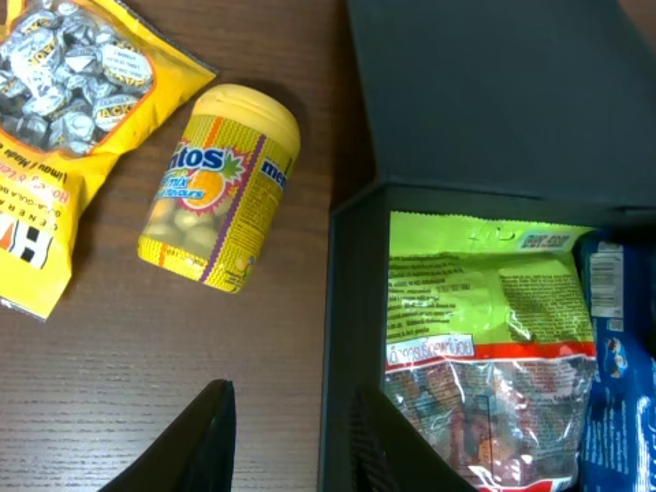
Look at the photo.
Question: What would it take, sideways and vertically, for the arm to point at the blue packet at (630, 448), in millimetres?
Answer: Translate 179 mm right and 123 mm down.

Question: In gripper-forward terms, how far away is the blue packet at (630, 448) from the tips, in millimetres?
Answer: Roughly 89 mm ahead of the tips.

